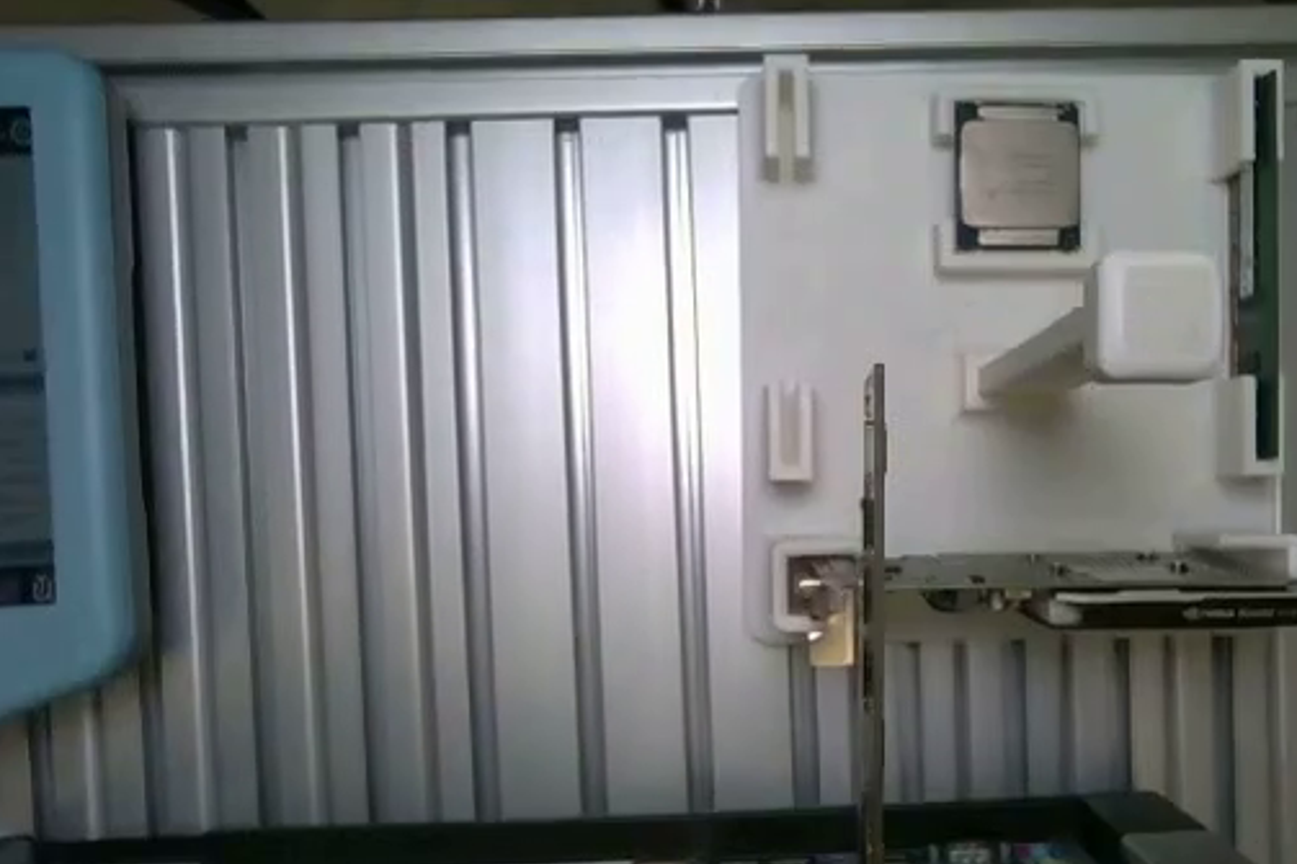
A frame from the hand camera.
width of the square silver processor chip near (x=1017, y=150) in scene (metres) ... 0.043
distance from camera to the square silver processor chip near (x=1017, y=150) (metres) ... 0.352
